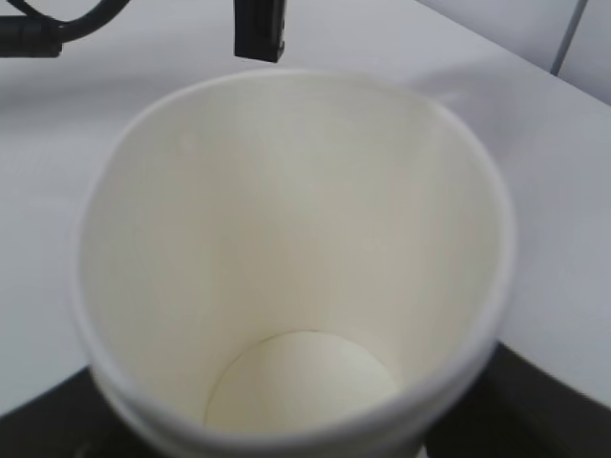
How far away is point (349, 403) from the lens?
165mm

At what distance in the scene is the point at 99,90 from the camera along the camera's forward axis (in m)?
0.36

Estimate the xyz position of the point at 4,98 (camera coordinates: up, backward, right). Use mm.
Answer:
(85, -355, -228)

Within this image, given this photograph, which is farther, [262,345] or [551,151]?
[551,151]

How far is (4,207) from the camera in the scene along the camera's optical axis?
10.43 inches

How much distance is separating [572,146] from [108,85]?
333 millimetres

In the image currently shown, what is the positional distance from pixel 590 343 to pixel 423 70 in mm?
245

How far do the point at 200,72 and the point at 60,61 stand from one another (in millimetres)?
124

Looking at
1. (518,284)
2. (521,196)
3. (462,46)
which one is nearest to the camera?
(518,284)

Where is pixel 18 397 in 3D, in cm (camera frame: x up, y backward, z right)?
(-7.2, -18.4, -11.2)

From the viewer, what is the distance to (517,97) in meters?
0.34

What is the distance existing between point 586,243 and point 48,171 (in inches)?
12.00

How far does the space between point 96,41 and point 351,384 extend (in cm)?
39.5

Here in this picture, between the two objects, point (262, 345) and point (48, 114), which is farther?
point (48, 114)

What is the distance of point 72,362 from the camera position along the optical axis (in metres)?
0.19

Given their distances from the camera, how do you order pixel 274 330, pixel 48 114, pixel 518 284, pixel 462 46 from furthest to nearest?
pixel 462 46 > pixel 48 114 > pixel 518 284 > pixel 274 330

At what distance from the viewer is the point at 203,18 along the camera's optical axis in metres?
0.46

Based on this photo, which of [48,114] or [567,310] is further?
[48,114]

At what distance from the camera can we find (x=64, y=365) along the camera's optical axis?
0.19m

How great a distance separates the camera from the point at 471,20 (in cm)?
42.7

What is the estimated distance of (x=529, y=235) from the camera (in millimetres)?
241

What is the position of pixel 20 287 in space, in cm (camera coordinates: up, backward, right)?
(-3.6, -22.3, -13.5)

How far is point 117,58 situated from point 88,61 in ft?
0.08
